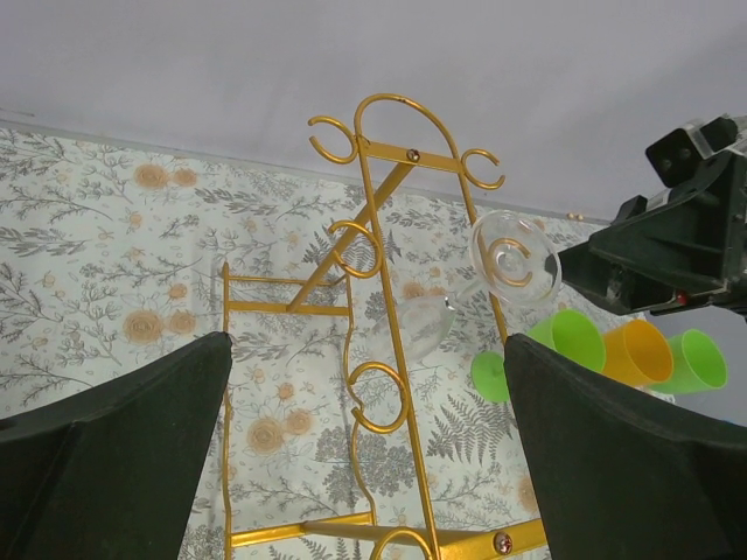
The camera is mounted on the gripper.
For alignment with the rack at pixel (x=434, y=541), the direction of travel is right.
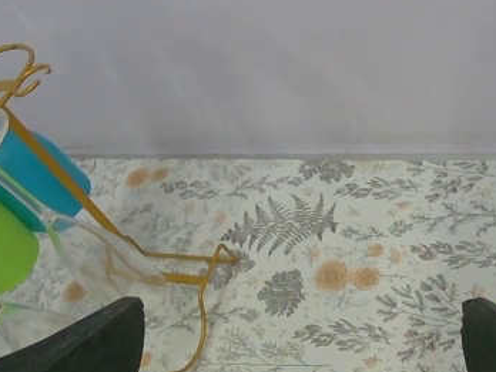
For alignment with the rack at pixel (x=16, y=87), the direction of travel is left.
